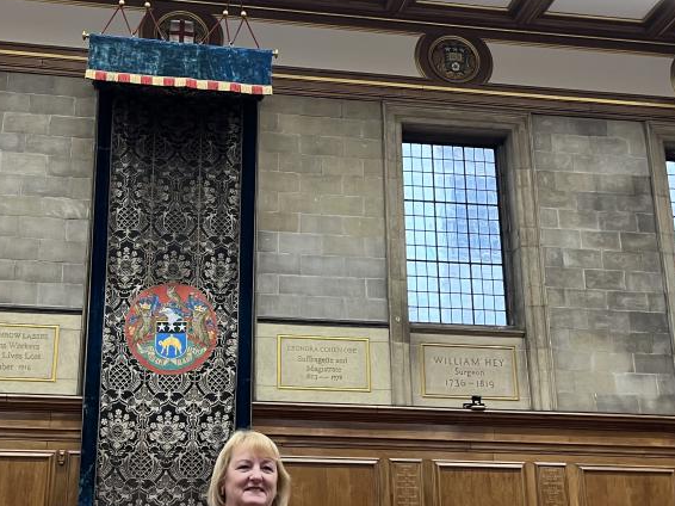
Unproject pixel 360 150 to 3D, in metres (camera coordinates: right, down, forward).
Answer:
(0.28, -1.28, 10.57)

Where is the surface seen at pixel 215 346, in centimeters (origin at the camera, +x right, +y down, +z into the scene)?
(-140, 107, 921)

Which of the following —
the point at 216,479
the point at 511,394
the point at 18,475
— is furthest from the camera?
the point at 511,394

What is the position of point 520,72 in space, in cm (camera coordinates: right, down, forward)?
(241, -239, 1141)

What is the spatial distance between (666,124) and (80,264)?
7.92m

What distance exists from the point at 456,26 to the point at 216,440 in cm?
634

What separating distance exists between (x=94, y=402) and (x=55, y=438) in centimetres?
57

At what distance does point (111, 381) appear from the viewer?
880 centimetres

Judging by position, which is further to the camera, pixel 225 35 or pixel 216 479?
pixel 225 35

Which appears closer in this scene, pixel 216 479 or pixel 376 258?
pixel 216 479

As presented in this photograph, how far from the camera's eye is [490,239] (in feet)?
35.8

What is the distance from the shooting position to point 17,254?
30.0 feet

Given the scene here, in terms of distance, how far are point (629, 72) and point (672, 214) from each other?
2047 millimetres

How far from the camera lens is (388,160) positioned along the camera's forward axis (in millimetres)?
10598

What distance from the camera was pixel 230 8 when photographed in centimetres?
1067

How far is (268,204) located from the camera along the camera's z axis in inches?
396

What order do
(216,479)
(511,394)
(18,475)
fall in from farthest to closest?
(511,394), (18,475), (216,479)

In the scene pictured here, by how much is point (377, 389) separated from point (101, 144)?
4.40 metres

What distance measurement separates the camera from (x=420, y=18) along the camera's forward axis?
11151mm

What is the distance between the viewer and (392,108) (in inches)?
427

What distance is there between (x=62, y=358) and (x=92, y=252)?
1.29 meters

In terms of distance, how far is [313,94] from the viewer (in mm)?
10667

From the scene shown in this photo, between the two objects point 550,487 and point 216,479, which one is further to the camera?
point 550,487
